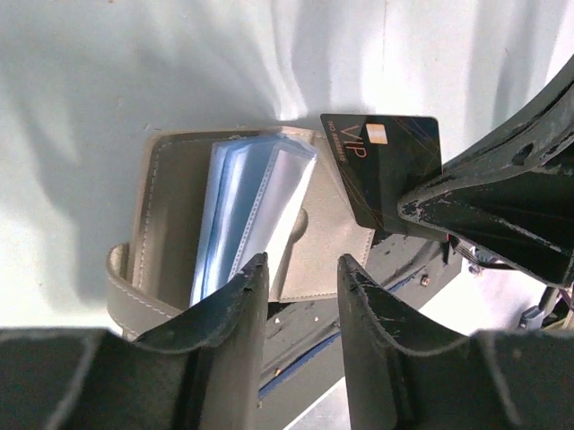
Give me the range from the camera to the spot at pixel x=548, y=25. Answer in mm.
321
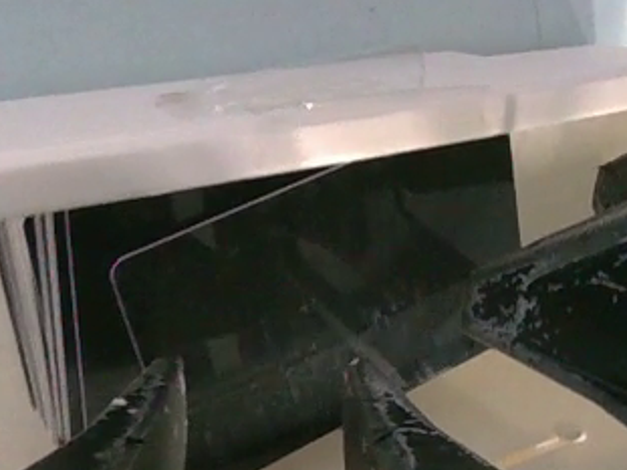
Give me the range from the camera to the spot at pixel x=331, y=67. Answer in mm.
195
